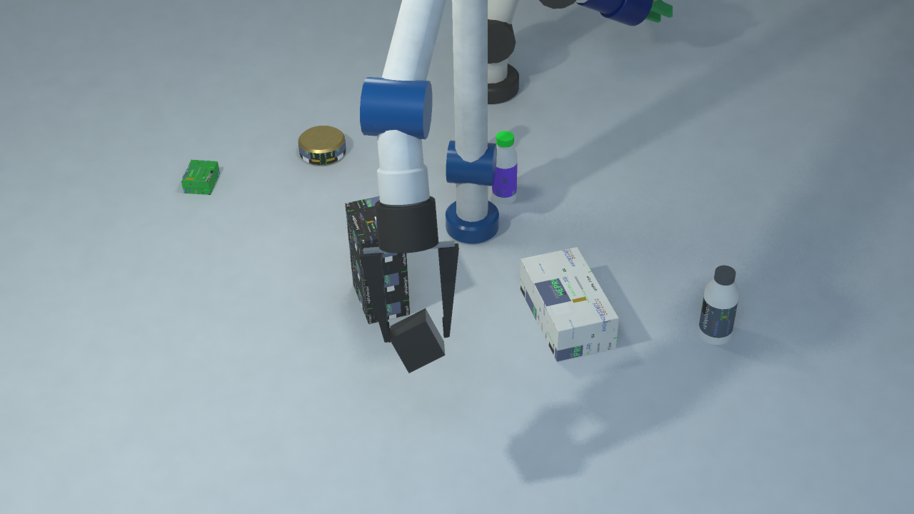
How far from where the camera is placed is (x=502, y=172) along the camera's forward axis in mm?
2021

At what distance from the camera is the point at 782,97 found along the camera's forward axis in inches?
90.73

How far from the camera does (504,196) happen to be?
2.054 m

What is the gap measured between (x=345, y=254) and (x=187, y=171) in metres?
0.351

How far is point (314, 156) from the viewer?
7.032ft

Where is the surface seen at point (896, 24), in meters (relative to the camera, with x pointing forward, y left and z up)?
(2.506, -0.924, 0.488)

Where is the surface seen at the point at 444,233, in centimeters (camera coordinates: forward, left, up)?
(200.8, 2.1, 3.9)

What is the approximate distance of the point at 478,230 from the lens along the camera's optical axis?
196.6 centimetres

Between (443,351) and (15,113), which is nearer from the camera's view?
(443,351)

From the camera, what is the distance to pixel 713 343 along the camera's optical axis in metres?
1.797

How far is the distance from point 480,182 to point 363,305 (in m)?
0.274

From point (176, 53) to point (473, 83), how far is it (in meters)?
0.910

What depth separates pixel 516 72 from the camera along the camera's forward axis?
2323 mm

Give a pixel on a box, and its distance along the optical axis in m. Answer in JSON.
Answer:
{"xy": [568, 304], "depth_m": 1.778}

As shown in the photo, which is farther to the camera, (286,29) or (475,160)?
(286,29)

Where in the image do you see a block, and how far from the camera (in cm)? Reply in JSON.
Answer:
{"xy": [417, 340], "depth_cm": 145.8}

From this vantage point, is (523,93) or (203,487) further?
(523,93)

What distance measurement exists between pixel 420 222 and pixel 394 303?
44.1 cm

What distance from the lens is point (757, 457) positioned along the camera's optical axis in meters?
1.634
